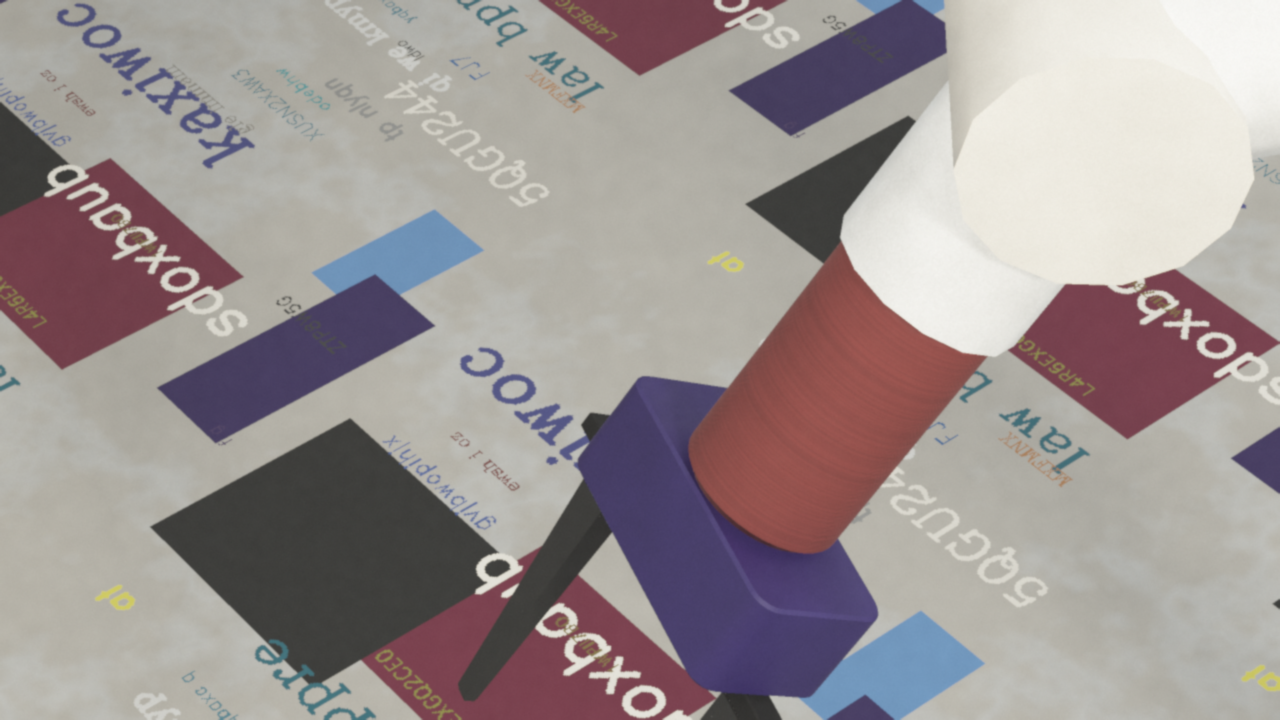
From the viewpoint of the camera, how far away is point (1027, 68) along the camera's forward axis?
2.529 feet

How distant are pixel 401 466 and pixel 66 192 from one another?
23.8cm

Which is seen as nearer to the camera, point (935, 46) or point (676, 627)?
point (676, 627)

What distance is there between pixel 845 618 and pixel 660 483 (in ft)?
0.20

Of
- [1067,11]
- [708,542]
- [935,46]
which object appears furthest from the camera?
[935,46]

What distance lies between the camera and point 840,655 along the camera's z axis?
880 mm

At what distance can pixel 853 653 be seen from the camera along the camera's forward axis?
1.31 metres

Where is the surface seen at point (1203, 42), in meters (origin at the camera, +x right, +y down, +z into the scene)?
(0.130, -0.073, 0.776)

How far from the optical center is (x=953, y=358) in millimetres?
836

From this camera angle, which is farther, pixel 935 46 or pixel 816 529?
pixel 935 46

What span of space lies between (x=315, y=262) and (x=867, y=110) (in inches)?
10.63

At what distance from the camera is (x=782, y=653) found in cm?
86.7

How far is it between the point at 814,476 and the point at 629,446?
0.06m

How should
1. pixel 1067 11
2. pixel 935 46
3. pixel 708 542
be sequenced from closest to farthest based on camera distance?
1. pixel 1067 11
2. pixel 708 542
3. pixel 935 46

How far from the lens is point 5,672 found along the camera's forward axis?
4.276ft

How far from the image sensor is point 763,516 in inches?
33.97

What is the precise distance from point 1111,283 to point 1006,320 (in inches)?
1.21

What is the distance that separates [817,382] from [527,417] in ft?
1.88

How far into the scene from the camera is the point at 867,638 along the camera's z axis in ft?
4.32

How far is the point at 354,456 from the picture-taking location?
4.565 ft

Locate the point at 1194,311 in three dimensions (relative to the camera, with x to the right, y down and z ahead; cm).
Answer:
(24.0, -2.1, 145.8)

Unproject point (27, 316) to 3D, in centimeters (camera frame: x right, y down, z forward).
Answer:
(-26.4, -1.9, 145.5)

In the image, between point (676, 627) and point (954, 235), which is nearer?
point (954, 235)
